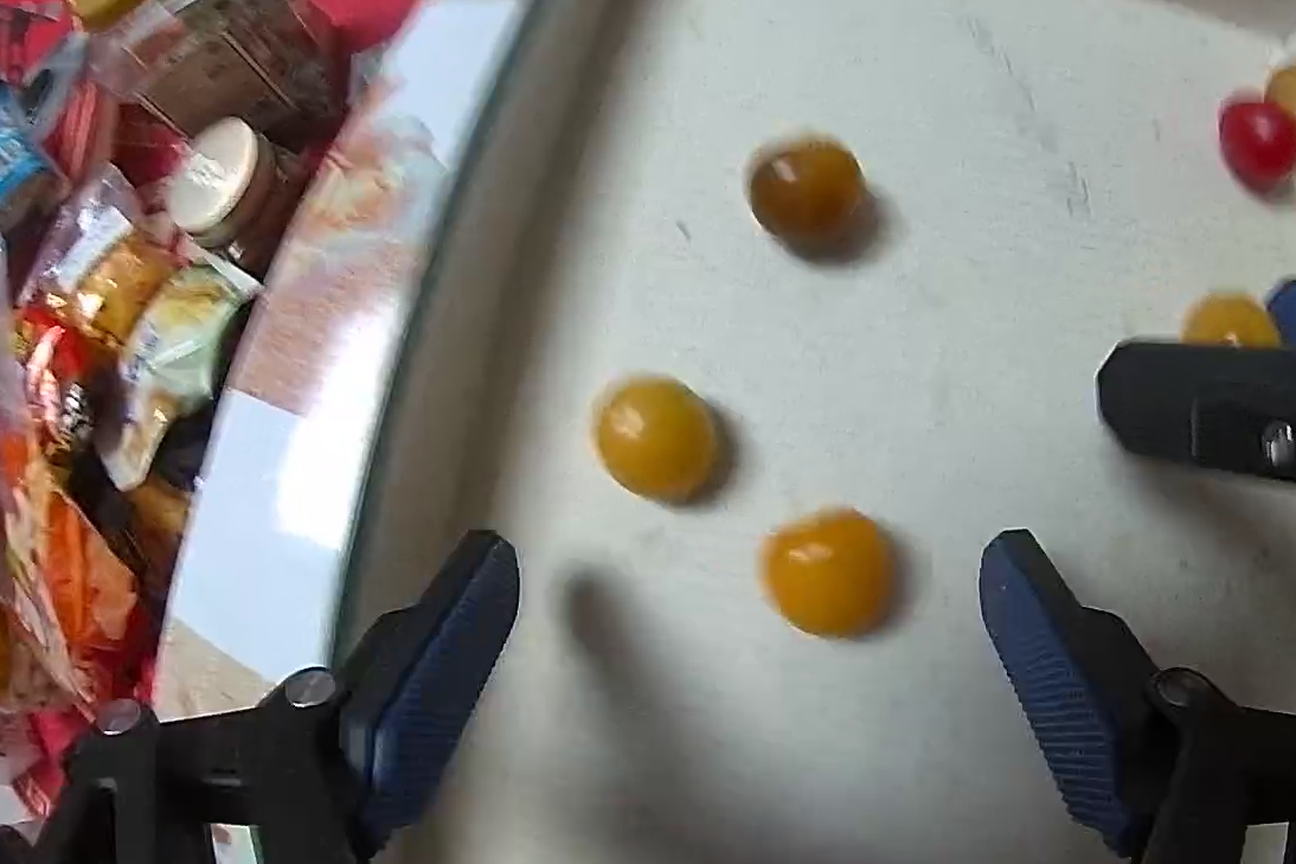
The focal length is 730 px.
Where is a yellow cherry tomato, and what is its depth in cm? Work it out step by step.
Position in the image: (829, 573)
Endpoints: (759, 574), (896, 574)
Span in pixels = 896 - 759 = 137 px
Physical span: about 2.3 cm
Depth = focal length * physical span / span in pixels = 730 * 2.3 / 137 = 12.3 cm
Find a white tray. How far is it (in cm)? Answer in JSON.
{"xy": [531, 33], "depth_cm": 14.1}
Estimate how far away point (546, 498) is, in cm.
13.8
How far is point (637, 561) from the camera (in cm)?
13.3
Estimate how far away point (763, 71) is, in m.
0.168
